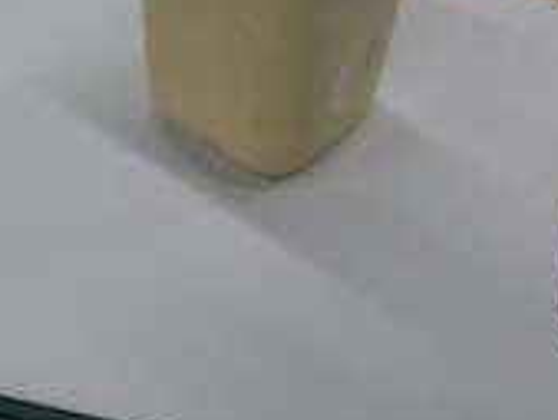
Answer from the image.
Question: Estimate how far from the lens the spot at pixel (318, 276) is. In millimeters, please.
Answer: 264

Question: Estimate how far from the lens the spot at pixel (282, 262) is. In millimeters, please.
Answer: 267

Question: Estimate how far from the lens the spot at pixel (394, 200) is. In millimeters, please.
Answer: 291

